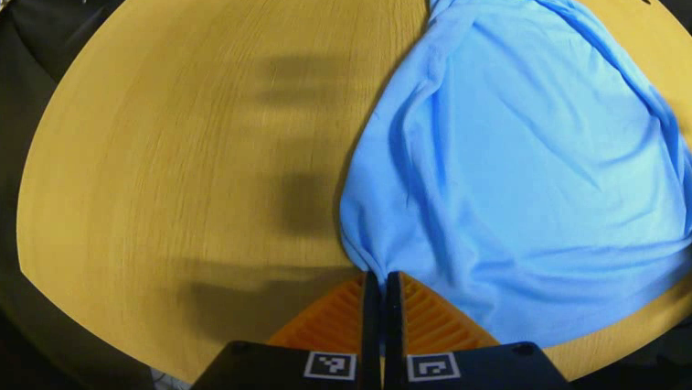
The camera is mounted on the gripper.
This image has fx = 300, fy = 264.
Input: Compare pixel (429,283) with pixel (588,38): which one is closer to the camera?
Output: pixel (429,283)
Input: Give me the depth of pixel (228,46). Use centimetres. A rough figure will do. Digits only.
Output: 20
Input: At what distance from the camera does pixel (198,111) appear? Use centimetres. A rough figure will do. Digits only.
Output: 18
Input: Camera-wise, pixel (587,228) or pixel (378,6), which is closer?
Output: pixel (587,228)
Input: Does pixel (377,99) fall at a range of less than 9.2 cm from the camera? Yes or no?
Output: no
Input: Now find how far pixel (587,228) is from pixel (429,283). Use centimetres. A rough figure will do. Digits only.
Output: 11
